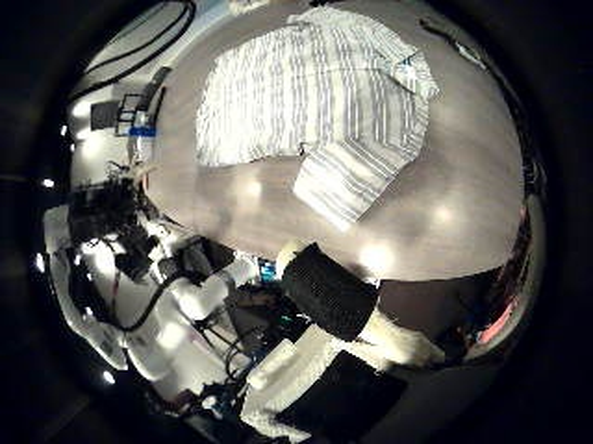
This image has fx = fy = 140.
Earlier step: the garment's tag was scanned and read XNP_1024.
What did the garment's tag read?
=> It read XNP_1024.
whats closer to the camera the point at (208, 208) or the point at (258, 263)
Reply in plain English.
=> It's the point at (208, 208).
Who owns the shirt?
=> I can't tell who owns it from the photo.
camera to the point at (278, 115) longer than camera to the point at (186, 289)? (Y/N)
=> N
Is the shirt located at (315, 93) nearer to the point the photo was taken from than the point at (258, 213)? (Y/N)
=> Y
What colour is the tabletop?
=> The tabletop is greyish brown.
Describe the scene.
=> A striped short-sleeved shirt is spread out on a smooth, rounded table, seen through a fisheye lens. Below and to the left of the table are white robot-like parts, black cables and other equipment. The edges of the view are dark.
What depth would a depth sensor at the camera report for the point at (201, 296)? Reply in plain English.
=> That's 14.2 inches.
